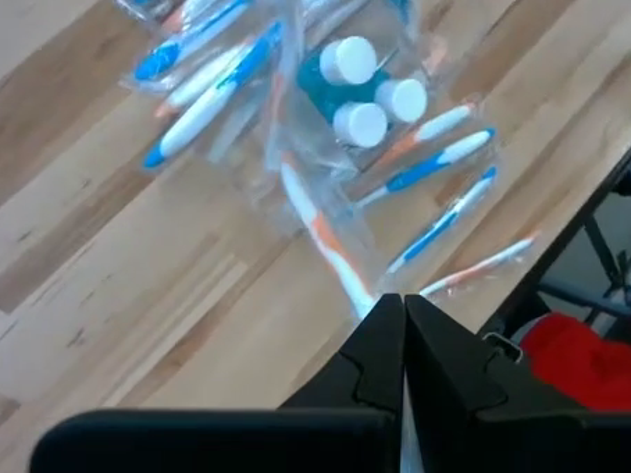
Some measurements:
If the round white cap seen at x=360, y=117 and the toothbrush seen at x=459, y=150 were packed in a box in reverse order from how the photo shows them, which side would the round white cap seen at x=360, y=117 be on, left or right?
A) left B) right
B
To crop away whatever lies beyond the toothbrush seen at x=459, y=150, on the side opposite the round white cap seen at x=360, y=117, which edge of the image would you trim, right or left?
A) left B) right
B
